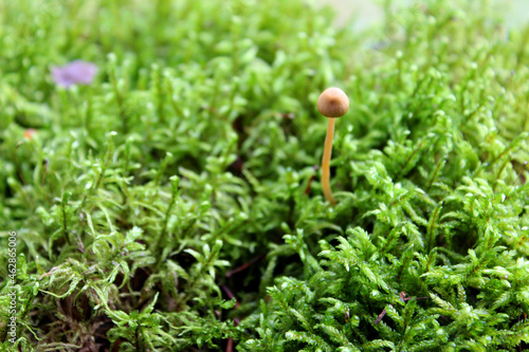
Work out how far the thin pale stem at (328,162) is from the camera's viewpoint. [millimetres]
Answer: 200
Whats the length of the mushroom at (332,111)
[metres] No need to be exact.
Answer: 0.03
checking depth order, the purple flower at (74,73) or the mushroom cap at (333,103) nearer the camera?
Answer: mushroom cap
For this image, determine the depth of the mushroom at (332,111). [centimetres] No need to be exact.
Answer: 18
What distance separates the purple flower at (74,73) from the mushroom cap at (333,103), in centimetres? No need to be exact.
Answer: 14
